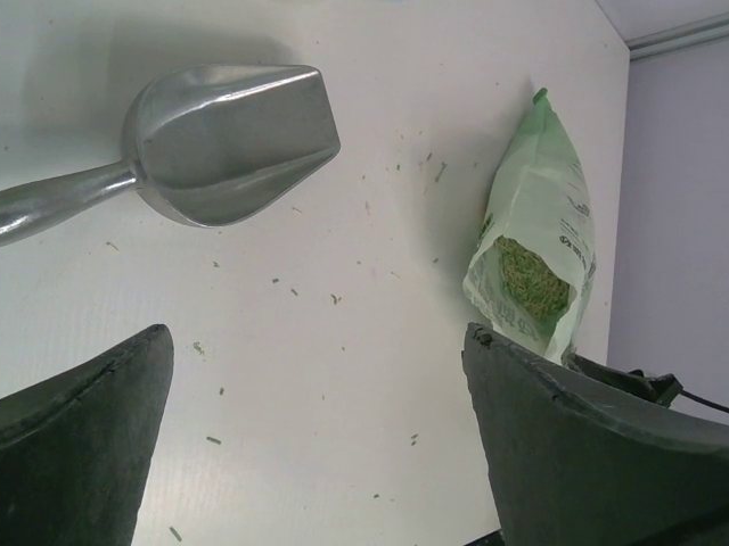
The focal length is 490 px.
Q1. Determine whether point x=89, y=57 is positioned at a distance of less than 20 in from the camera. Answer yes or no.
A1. Yes

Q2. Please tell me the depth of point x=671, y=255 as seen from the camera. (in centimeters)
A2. Approx. 81.3 cm

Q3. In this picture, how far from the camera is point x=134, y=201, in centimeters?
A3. Approx. 25.0 cm

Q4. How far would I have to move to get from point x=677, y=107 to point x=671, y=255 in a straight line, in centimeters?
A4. Approx. 24.2 cm

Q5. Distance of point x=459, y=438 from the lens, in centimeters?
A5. Approx. 49.2 cm

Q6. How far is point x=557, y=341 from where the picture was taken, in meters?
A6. Approx. 0.410 m

